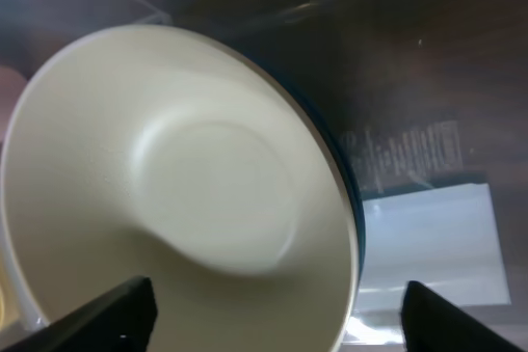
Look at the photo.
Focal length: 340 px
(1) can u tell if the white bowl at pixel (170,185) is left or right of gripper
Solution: Left.
